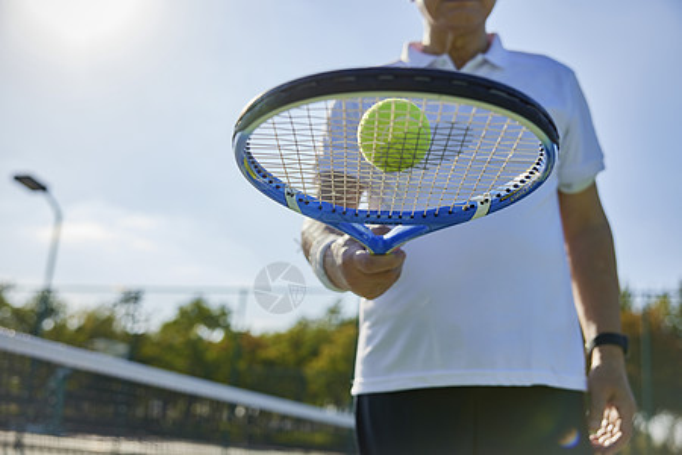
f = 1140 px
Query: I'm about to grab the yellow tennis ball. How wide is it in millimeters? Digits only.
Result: 60
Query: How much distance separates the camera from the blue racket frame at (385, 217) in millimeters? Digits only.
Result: 996
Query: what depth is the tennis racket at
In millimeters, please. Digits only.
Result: 1003
